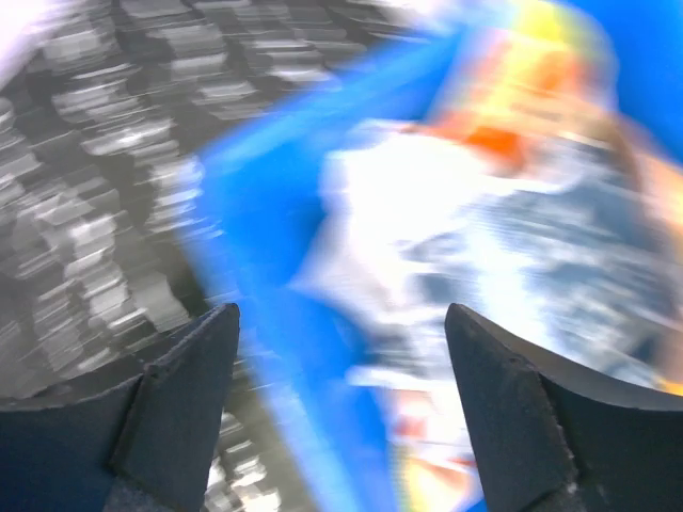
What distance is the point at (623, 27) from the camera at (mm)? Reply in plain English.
Approximately 248 mm.
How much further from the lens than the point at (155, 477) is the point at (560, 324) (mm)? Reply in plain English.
Around 215 mm, I think.
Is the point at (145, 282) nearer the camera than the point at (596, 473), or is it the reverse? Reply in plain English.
the point at (596, 473)
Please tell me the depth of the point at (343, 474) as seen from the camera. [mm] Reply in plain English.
The point at (343, 474) sits about 255 mm away.
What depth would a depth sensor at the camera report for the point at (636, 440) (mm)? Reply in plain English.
It's roughly 53 mm from the lens.
